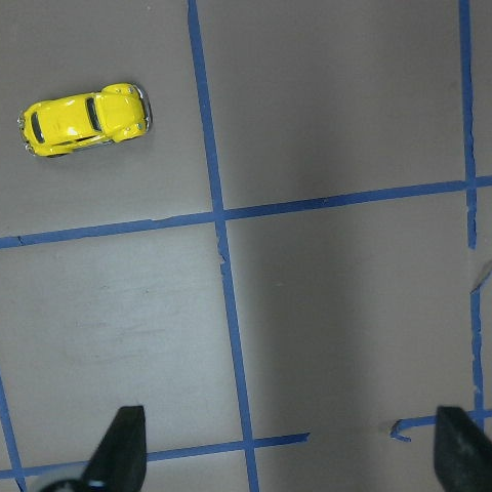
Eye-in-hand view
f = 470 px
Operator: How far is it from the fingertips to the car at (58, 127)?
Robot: 34.1 cm
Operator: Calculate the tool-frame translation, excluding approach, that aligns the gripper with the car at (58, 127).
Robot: left: 17.6 cm / up: 13.4 cm
